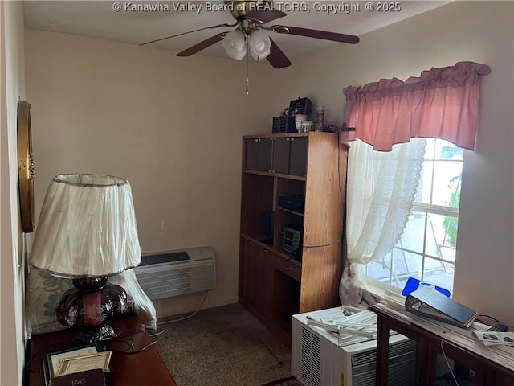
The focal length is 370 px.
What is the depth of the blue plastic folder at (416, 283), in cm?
241.0
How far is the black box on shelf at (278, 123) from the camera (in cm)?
332.8
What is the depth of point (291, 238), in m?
3.06
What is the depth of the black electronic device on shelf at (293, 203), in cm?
300.2
